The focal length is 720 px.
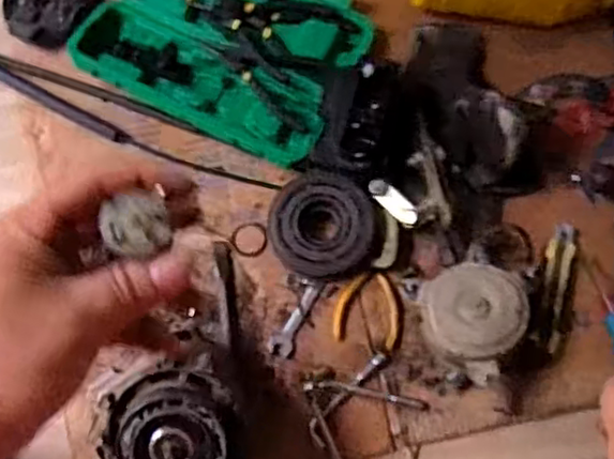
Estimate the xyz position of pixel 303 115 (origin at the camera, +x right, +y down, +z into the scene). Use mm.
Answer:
(-4, -125, 804)

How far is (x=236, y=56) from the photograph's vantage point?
2.741 ft

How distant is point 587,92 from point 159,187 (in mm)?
685

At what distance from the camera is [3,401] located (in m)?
0.240

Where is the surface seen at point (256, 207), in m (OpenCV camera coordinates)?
(-0.058, -0.025, 0.816)

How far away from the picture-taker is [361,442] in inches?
28.84

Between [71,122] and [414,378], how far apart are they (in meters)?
0.485

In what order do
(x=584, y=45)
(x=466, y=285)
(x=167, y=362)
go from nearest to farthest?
(x=167, y=362)
(x=466, y=285)
(x=584, y=45)

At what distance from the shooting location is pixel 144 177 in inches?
11.29

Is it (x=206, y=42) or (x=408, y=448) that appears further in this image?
(x=206, y=42)

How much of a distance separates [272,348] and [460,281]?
0.682 feet

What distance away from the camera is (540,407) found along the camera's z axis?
29.98 inches

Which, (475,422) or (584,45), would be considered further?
(584,45)

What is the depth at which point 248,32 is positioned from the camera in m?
0.845

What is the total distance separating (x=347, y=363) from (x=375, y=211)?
6.54 inches

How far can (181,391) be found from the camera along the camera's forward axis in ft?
1.959

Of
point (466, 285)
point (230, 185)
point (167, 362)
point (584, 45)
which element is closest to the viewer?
point (167, 362)

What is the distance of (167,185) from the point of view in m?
0.292

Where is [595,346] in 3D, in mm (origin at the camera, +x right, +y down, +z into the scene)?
(307, 126, 768)

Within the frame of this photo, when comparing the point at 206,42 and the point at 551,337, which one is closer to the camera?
the point at 551,337

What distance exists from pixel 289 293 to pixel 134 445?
27.9cm

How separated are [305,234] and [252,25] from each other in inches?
10.44

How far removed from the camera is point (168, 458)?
1.779 feet
